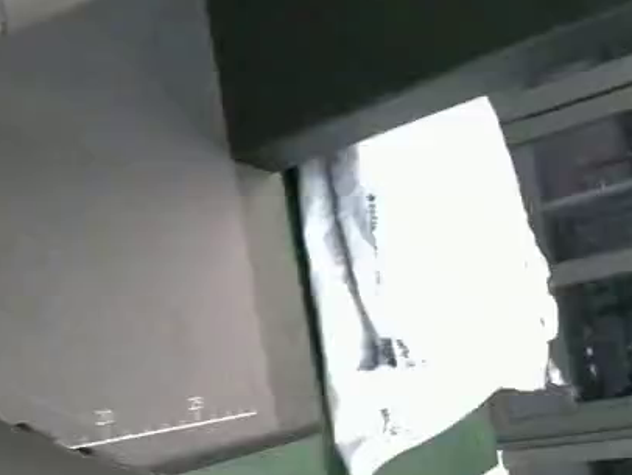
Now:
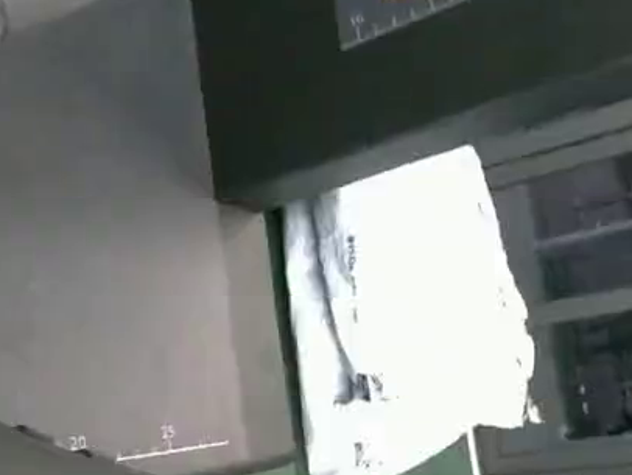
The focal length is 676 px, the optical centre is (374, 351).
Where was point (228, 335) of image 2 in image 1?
[250, 302]
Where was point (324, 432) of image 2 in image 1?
[349, 400]
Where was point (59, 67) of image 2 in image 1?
[64, 19]
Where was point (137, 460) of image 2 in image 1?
[163, 434]
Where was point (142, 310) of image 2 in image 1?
[163, 277]
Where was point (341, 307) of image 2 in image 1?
[363, 270]
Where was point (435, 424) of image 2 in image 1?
[460, 388]
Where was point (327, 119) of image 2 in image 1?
[348, 68]
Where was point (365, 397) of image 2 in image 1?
[390, 362]
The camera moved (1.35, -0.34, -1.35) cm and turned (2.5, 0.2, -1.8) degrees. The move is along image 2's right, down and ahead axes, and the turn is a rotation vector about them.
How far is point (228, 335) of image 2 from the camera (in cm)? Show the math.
Same point in image 1: (250, 302)
Lens distortion: small
With the camera's turn undone = (250, 302) rotated by (-2.5, -0.2, 1.8) degrees = (249, 328)
Shift in x = 249 - 228 = 21 px
Pixels from centre = 249 - 374 = -125 px
Depth = (focal length * move right - pixels from centre * move ahead) / shift = (676 * 1.35 - (-125) * (-1.35)) / 21 = (912.6 - 168.75) / 21 = 743.85 / 21 = 35.4 cm
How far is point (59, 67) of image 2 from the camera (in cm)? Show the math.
Same point in image 1: (64, 19)
Lens distortion: small
With the camera's turn undone = (64, 19) rotated by (-2.5, -0.2, 1.8) degrees = (77, 45)
Shift in y = 45 - 67 = -22 px
Pixels from centre = 45 - 351 = -306 px
Depth = (focal length * move down - pixels from centre * move ahead) / shift = (676 * (-0.34) - (-306) * (-1.35)) / (-22) = (-229.84 - 413.1) / (-22) = -642.94 / (-22) = 29.2 cm
